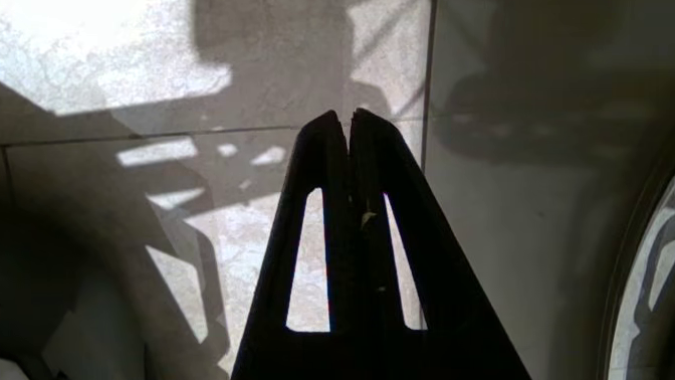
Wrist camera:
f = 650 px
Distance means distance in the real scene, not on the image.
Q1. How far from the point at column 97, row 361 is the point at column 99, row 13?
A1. Approx. 25.2 cm.

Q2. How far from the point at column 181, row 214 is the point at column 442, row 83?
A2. Approx. 25.5 cm.

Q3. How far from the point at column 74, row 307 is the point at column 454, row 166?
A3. Approx. 30.5 cm.

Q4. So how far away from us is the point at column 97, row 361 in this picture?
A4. Approx. 41.6 cm.

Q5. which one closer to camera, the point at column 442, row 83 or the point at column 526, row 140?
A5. The point at column 526, row 140.

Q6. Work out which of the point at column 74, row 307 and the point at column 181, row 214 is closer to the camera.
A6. The point at column 74, row 307.

